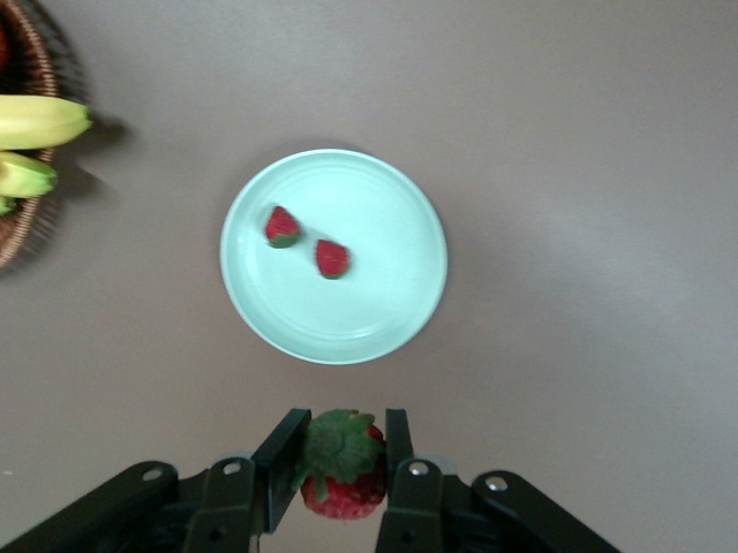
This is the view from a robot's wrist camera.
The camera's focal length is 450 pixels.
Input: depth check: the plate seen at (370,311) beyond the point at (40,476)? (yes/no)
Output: no
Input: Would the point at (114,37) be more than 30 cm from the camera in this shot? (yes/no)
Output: yes
